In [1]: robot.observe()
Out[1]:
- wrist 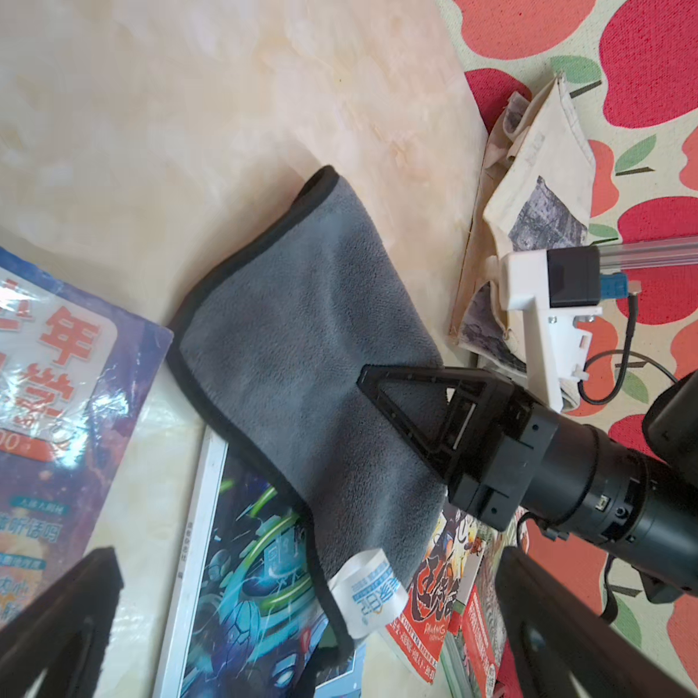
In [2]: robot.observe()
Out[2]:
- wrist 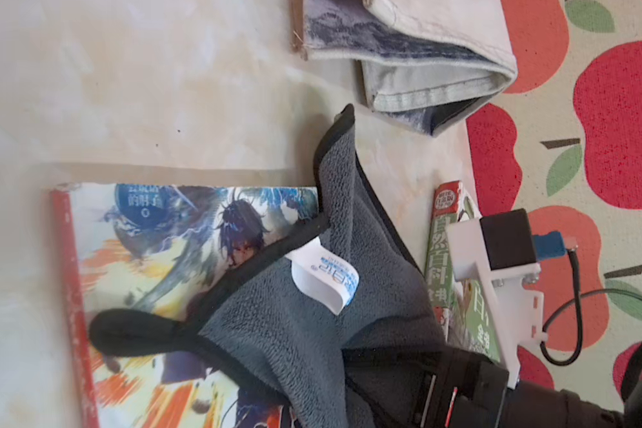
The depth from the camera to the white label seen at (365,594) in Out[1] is twenty-three centimetres.
